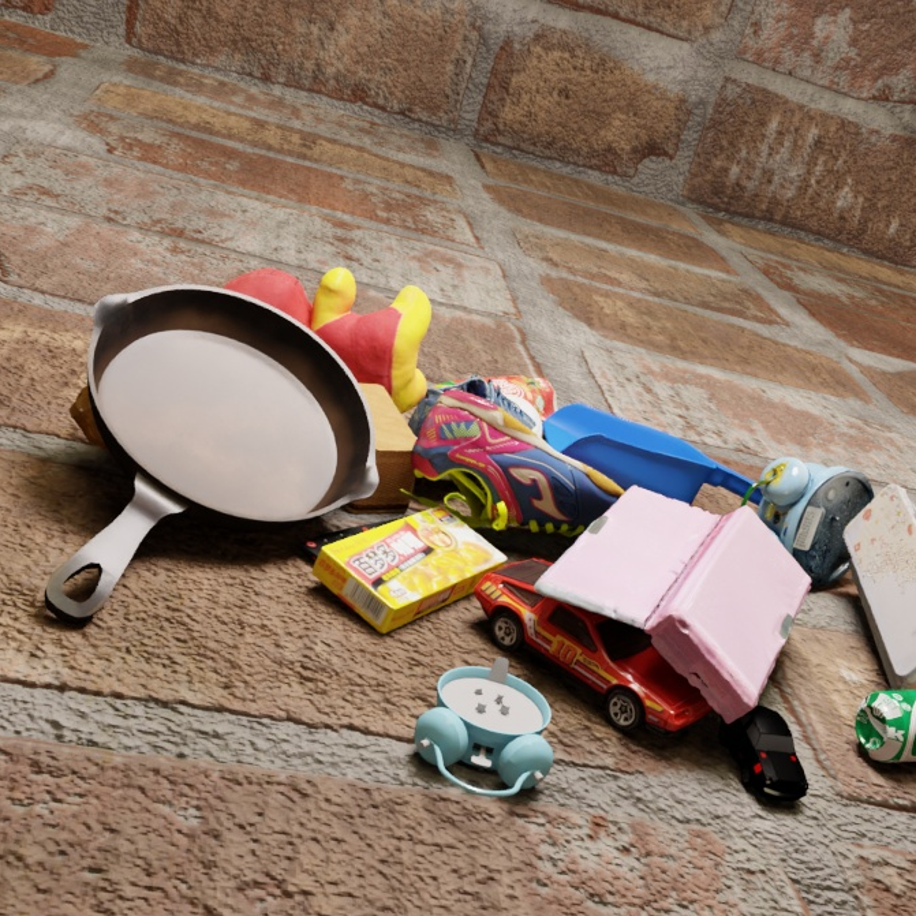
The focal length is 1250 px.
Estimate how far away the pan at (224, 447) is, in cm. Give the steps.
Opposite edges: (99, 300), (99, 609)
Physical size across the view: about 22.7 cm
Apparent size = 609 - 300 = 309 px
Depth = focal length * physical size / apparent size = 1250 * 22.7 / 309 = 91.8 cm
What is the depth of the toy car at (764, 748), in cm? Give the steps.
Opposite edges: (752, 709), (795, 801)
Physical size across the view: about 7.0 cm
Apparent size = sqrt((795 - 752)^2 + (801 - 709)^2) = 102 px
Depth = focal length * physical size / apparent size = 1250 * 7.0 / 102 = 85.8 cm
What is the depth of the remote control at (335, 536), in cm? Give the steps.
Opposite edges: (309, 562), (396, 519)
Physical size across the view: about 7.6 cm
Apparent size = sqrt((396 - 309)^2 + (562 - 519)^2) = 97 px
Depth = focal length * physical size / apparent size = 1250 * 7.6 / 97 = 97.9 cm
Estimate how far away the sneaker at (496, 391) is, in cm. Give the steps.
Opposite edges: (410, 409), (554, 409)
Physical size across the view: about 13.5 cm
Apparent size = 554 - 410 = 144 px
Depth = focal length * physical size / apparent size = 1250 * 13.5 / 144 = 117.2 cm
